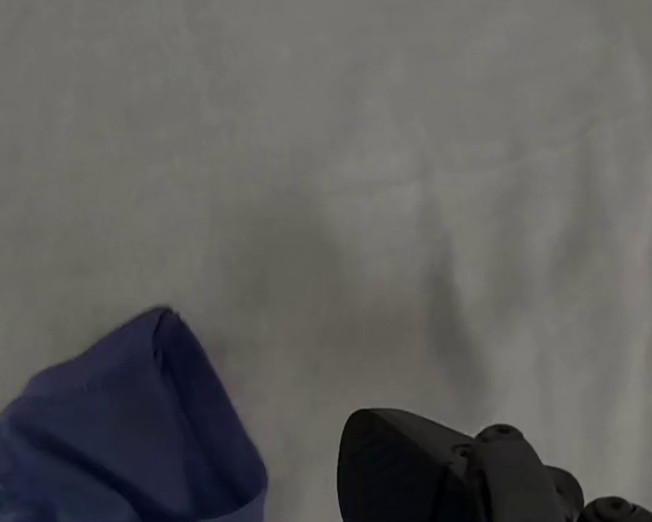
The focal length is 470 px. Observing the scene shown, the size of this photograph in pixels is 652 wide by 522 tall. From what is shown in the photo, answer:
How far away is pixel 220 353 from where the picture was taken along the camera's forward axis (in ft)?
0.542

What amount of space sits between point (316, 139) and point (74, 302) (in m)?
0.131

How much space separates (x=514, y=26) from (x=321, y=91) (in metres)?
0.151

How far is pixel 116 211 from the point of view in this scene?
18.9 centimetres

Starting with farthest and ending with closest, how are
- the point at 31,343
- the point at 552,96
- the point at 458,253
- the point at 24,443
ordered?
the point at 552,96, the point at 458,253, the point at 31,343, the point at 24,443

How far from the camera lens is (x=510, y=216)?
0.663ft

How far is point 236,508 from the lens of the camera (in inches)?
4.15

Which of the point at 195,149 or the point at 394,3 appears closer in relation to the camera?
the point at 195,149

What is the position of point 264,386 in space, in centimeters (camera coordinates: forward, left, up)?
(16.1, 2.0, -4.4)

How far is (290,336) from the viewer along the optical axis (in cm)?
17.1

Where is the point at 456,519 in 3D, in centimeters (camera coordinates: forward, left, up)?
(5.3, -1.8, -3.1)

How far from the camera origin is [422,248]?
193 mm

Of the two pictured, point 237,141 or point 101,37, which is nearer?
point 237,141

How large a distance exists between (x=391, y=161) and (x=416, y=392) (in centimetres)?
10.2

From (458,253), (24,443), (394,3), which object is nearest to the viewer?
(24,443)

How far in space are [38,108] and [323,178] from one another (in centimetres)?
17.0

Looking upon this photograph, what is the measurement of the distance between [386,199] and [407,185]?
0.013m

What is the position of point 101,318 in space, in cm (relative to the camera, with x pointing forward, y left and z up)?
(16.5, 8.5, -2.4)

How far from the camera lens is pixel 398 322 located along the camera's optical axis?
0.581ft

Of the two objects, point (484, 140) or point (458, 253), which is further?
point (484, 140)

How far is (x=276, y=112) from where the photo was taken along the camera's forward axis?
0.224 m

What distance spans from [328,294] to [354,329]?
0.65 inches

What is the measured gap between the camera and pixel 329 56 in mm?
248
